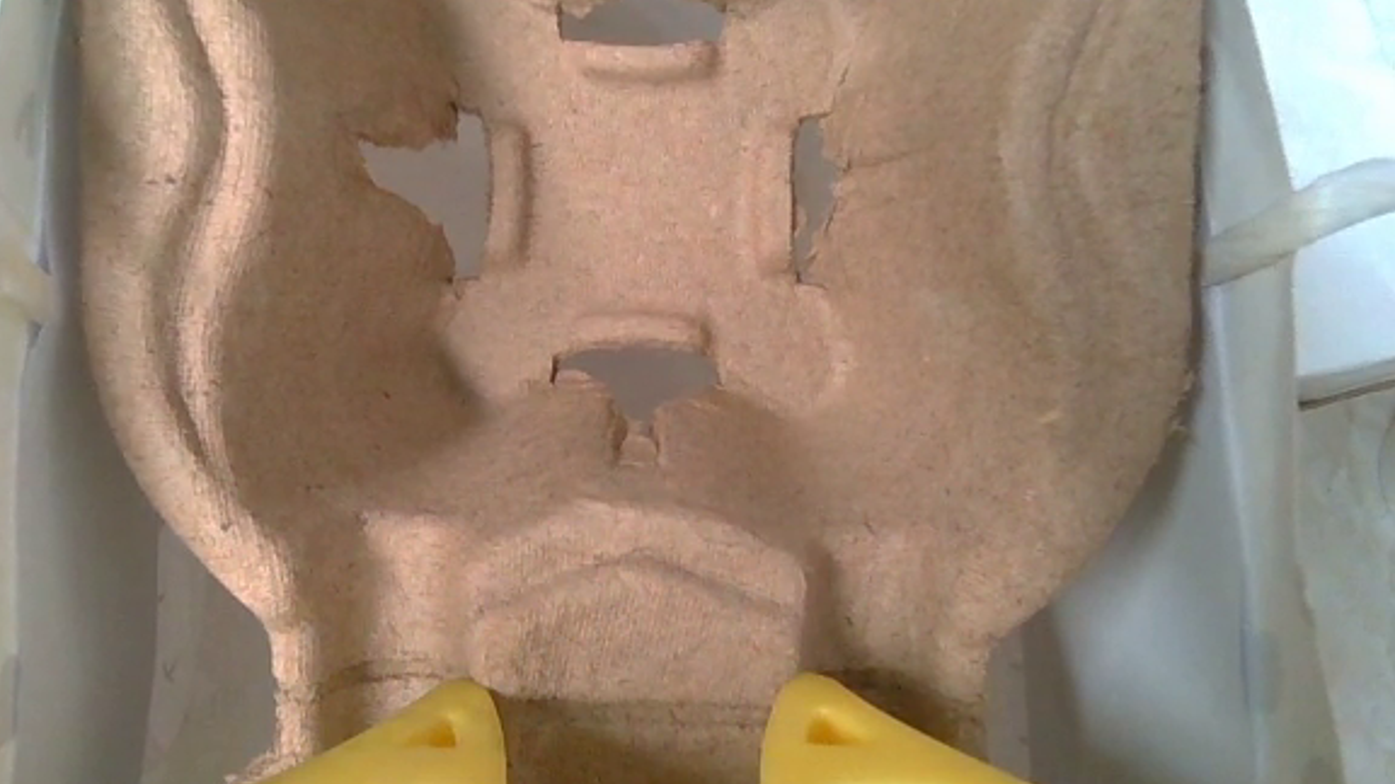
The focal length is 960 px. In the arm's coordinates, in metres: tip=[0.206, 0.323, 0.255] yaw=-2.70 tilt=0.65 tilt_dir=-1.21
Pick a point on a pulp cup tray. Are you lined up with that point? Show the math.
Pulp cup tray: at (630, 274)
Where the gripper would land if lowered straight down: (636, 740)
Error right in the image ≈ 0.002 m
Error up in the image ≈ 0.056 m
Image right, in the arm's axes = (cos(yaw), sin(yaw)) = (cos(-2.70), sin(-2.70)) = (-0.904, -0.427)
Image up, in the arm's axes = (-sin(yaw), cos(yaw)) = (0.427, -0.904)
Move = error right × image right + error up × image up = 0.002 × (-0.904, -0.427) + 0.056 × (0.427, -0.904) = (0.022, -0.051) m
Goal = tip + move = (0.206, 0.323) + (0.022, -0.051) = (0.228, 0.272) m
Distance to move = √(0.022² + (-0.051)²) = 0.056 m
Lined up (within 0.02 m)? 0.056 ≥ 0.02, so no
